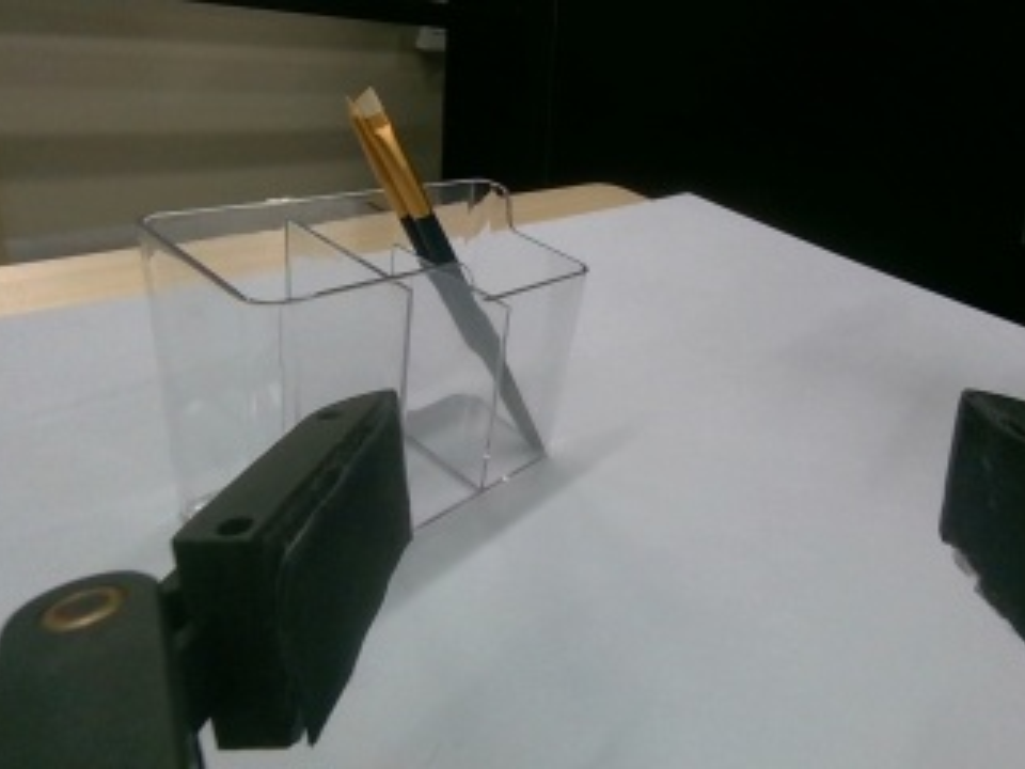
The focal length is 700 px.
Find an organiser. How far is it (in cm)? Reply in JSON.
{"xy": [305, 315], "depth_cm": 16.3}
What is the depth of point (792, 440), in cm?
34.8
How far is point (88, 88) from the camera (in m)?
1.228
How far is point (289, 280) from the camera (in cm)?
22.0
